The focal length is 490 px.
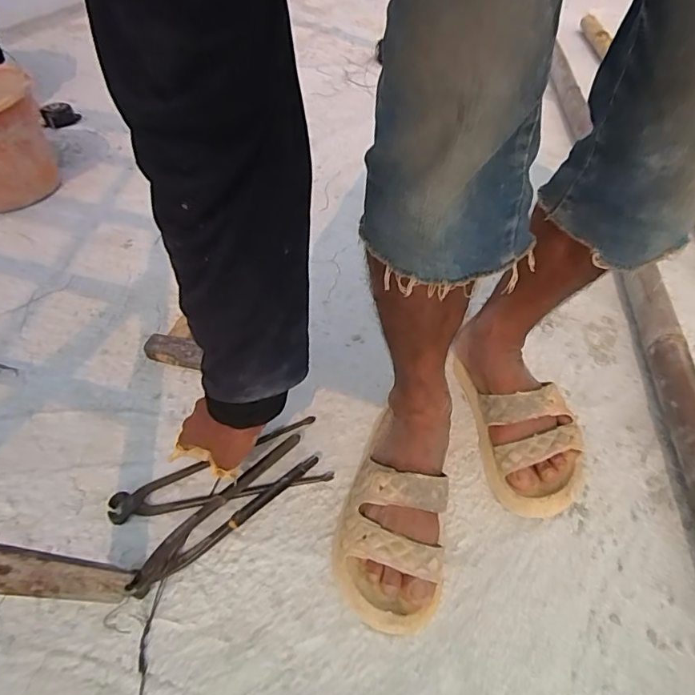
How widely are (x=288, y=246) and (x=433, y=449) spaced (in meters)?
0.277

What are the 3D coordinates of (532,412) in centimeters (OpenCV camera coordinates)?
(21.9, 7.6, 55.6)

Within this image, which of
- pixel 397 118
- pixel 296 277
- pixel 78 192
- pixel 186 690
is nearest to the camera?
pixel 397 118

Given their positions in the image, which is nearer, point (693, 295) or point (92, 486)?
point (92, 486)

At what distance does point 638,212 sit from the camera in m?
0.354

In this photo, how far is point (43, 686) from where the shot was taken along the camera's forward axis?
0.479 meters

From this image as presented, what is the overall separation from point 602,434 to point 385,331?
341 mm

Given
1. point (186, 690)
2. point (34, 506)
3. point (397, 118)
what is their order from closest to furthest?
point (397, 118)
point (186, 690)
point (34, 506)

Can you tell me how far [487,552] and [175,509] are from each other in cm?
34.7

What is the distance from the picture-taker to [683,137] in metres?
0.303

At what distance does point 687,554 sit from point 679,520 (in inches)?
1.45

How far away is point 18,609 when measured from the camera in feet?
1.735

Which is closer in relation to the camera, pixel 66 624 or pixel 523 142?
pixel 523 142

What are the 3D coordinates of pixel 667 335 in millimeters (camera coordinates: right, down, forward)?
(443, -17, 634)

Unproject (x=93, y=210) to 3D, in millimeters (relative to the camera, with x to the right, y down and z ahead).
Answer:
(-503, -276, 1040)

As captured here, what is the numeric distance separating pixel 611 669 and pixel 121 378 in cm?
68.4

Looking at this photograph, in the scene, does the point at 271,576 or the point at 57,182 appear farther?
the point at 57,182

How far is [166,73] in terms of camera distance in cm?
22.5

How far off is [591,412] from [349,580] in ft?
1.239

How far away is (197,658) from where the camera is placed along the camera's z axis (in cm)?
48.1

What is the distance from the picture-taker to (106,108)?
4.616 ft

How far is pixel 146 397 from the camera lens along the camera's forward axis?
0.700 meters

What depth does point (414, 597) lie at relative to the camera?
1.535ft
